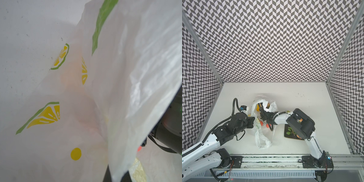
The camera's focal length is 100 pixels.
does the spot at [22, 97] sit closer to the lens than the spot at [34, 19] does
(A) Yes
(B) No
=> A
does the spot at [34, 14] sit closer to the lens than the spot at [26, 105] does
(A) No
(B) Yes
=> A
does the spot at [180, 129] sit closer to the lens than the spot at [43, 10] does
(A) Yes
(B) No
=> A
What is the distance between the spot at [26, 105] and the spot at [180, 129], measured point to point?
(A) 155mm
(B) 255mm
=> B
